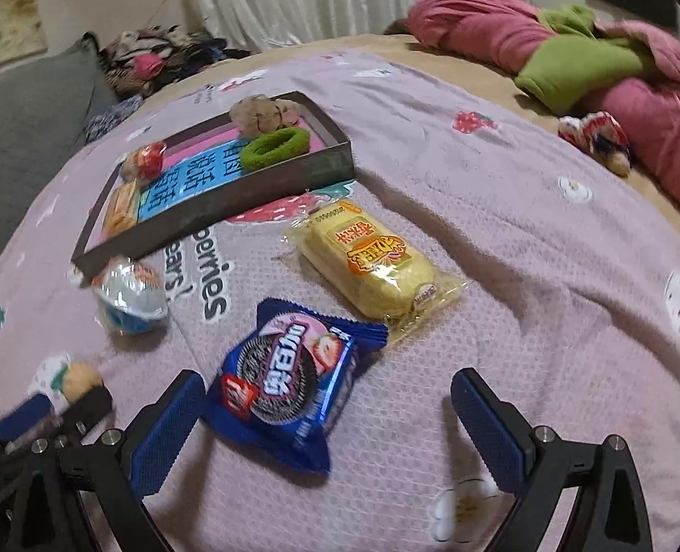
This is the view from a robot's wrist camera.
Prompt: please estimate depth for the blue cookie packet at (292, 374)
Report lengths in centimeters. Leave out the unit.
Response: 11.6

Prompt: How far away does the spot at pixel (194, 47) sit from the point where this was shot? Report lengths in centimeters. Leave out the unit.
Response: 128.5

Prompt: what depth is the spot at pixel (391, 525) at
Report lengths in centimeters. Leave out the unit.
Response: 8.7

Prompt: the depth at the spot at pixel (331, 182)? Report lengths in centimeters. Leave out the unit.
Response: 26.4

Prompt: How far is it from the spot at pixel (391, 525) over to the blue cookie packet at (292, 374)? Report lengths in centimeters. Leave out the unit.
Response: 7.7

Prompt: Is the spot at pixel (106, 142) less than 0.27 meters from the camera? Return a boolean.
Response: False

